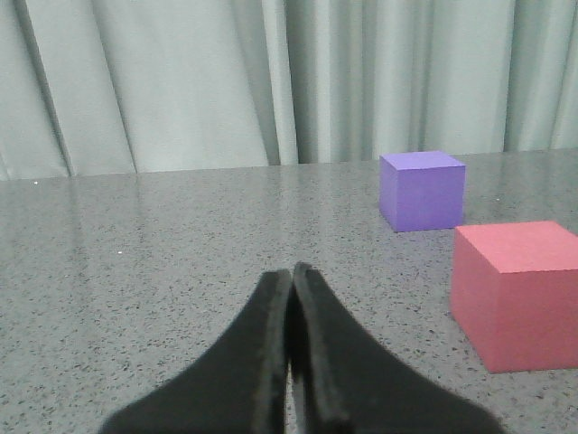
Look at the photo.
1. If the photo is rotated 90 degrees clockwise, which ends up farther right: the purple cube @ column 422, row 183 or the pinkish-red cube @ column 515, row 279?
the purple cube
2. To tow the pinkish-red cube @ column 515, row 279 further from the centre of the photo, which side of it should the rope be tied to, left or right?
right
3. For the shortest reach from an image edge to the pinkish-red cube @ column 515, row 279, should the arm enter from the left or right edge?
right
